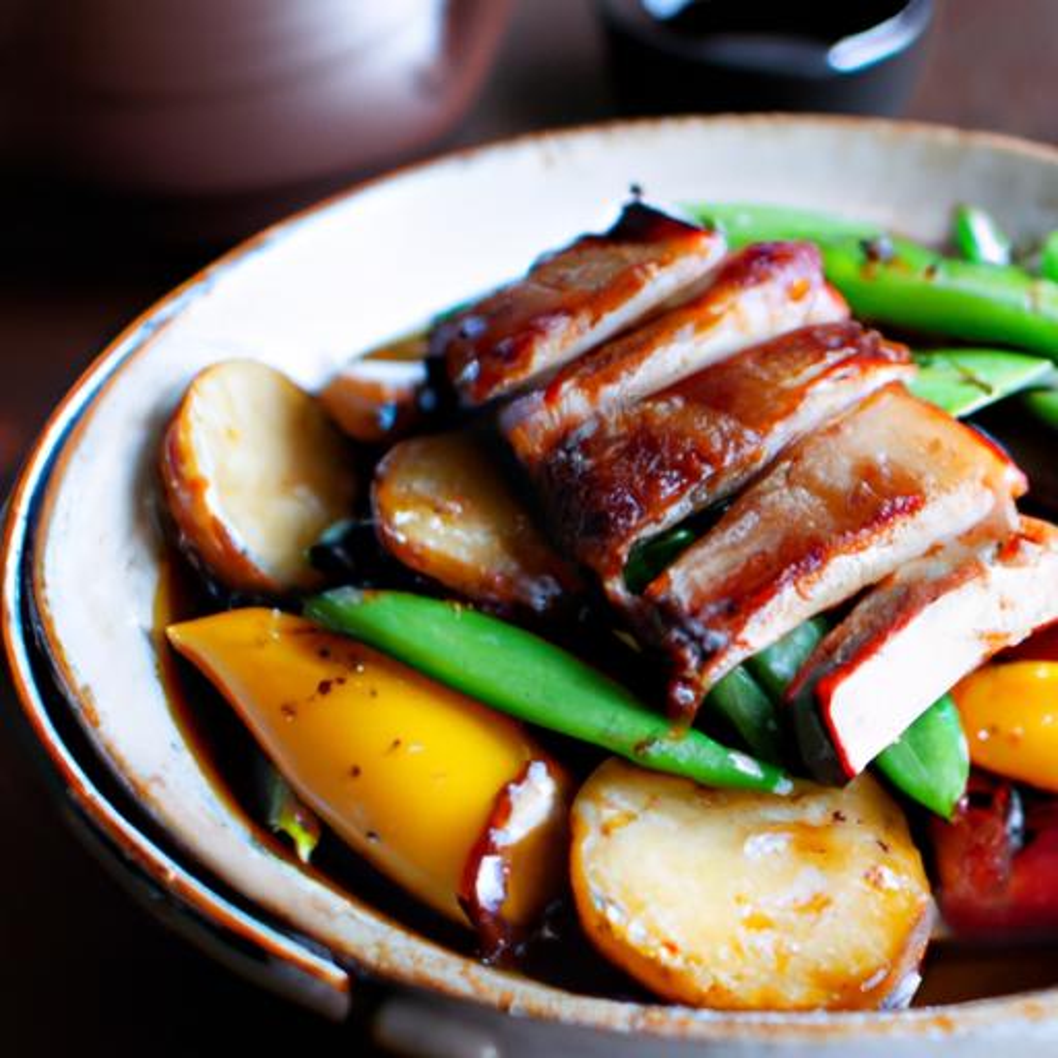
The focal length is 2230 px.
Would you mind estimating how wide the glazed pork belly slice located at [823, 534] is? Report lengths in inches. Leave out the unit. 0.8
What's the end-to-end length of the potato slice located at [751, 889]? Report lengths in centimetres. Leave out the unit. 4.8
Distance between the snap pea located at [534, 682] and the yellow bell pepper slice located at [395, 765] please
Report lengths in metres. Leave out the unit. 0.023
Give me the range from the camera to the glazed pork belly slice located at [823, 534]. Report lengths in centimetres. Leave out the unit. 30.3
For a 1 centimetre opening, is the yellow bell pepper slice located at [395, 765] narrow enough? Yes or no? no
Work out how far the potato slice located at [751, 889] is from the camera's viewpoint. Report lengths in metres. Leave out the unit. 0.297
